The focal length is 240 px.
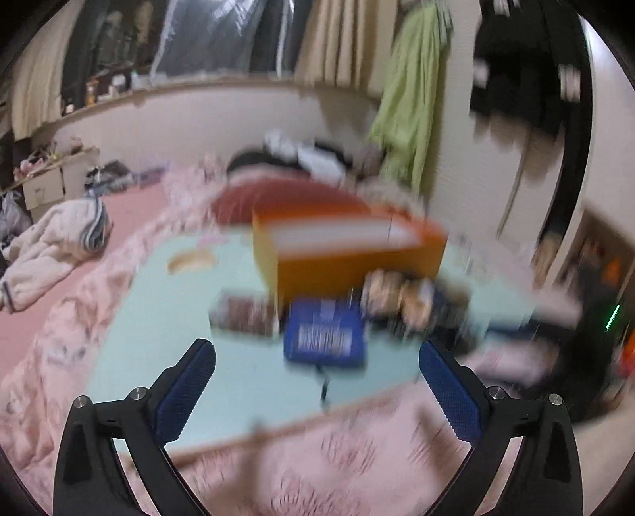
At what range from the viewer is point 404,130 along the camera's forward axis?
95.2 cm

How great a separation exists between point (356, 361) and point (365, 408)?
38 millimetres

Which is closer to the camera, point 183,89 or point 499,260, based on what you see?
point 499,260

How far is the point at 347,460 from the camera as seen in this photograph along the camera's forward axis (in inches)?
4.66

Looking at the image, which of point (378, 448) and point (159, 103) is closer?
point (378, 448)

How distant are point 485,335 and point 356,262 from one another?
0.179 meters

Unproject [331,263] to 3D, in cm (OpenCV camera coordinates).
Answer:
(1.3, -0.7, 23.3)

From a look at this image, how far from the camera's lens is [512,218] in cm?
69.4

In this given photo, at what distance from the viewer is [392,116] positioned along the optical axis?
982 millimetres

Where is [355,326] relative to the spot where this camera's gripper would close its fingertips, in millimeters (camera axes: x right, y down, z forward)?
(32, 13, 74)

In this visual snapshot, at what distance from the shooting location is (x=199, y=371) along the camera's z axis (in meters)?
0.089

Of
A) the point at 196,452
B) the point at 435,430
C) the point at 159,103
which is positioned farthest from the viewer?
the point at 159,103

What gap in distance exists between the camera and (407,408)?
6.00 inches

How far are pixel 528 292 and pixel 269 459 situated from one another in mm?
947

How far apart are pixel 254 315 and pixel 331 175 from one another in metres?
1.015

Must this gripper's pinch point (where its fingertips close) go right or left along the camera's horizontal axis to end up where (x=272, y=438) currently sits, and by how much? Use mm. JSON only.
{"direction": "left", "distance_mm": 30}

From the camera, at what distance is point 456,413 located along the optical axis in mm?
66

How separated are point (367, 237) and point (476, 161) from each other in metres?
0.820

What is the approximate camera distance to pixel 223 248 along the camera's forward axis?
0.361 m

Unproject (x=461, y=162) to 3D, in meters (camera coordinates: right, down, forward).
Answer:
(0.632, -0.475, 0.868)

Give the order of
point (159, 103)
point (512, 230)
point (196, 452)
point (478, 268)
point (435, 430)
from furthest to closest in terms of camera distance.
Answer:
1. point (159, 103)
2. point (512, 230)
3. point (478, 268)
4. point (435, 430)
5. point (196, 452)

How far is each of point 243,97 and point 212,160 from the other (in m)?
0.428

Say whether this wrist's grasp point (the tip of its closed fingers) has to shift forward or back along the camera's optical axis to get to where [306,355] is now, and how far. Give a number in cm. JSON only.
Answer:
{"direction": "forward", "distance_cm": 4.8}

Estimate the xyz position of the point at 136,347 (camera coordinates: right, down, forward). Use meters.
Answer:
(-0.168, 0.071, 0.174)

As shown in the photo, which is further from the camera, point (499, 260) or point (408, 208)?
point (408, 208)

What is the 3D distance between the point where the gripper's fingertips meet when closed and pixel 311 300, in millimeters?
117

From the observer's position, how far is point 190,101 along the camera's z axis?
100.1 centimetres
